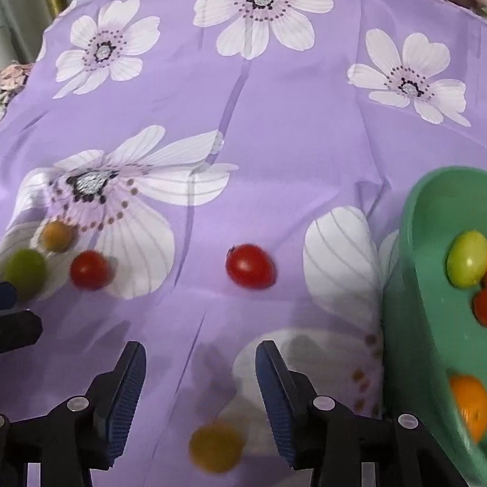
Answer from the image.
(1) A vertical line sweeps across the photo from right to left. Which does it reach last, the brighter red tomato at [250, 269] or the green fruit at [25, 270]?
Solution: The green fruit.
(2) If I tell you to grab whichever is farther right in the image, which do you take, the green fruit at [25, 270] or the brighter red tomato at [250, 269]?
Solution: The brighter red tomato.
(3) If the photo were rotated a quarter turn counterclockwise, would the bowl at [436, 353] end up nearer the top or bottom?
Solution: Top.
